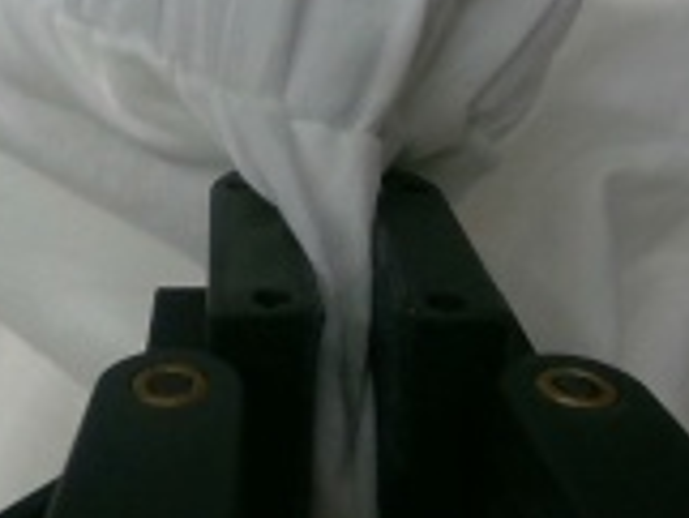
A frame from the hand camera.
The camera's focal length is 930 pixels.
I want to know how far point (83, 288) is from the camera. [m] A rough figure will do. 0.12
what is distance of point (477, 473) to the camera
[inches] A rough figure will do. 3
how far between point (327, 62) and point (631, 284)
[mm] 113
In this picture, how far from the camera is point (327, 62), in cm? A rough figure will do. 9
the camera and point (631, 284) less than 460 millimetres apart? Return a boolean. true
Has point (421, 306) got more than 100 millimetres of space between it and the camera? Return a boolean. false
